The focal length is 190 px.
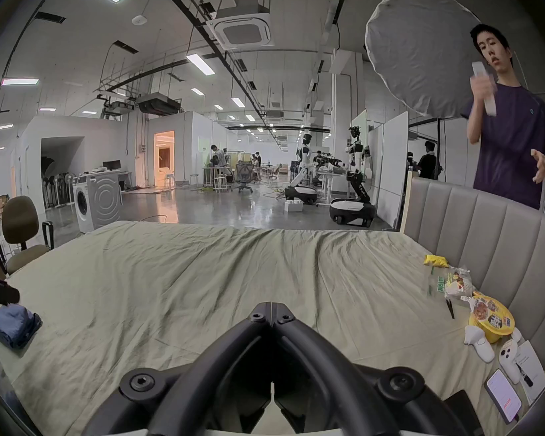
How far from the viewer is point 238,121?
7238mm

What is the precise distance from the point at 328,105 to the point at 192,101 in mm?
5464

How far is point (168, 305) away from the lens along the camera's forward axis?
40.2cm

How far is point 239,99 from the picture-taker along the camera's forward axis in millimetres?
6475

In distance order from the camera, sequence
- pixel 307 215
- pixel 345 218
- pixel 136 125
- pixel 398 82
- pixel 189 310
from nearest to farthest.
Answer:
pixel 189 310 < pixel 398 82 < pixel 345 218 < pixel 307 215 < pixel 136 125

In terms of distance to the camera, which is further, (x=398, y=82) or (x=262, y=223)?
(x=262, y=223)

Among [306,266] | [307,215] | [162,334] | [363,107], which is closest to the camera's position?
[162,334]

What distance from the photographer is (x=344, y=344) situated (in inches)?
12.57

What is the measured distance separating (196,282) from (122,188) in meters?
7.816

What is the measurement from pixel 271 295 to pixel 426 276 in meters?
0.581

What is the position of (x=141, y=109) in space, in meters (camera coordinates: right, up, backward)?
(-4.802, 4.035, -5.113)

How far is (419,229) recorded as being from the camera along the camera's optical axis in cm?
82.2

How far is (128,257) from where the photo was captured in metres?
0.611

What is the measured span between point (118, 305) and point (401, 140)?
3200mm

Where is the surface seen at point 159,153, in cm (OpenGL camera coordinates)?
(-470.5, 273.9, -669.6)

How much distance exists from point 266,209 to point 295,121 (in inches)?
204.65

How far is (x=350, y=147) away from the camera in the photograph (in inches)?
101.03

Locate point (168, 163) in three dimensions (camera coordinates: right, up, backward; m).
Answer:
(-4.290, 2.259, -6.832)

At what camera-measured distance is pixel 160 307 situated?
1.276ft

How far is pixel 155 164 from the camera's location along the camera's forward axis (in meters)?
6.544

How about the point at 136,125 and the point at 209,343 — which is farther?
the point at 136,125

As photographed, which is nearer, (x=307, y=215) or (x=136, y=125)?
(x=307, y=215)

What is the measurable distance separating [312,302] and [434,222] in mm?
753
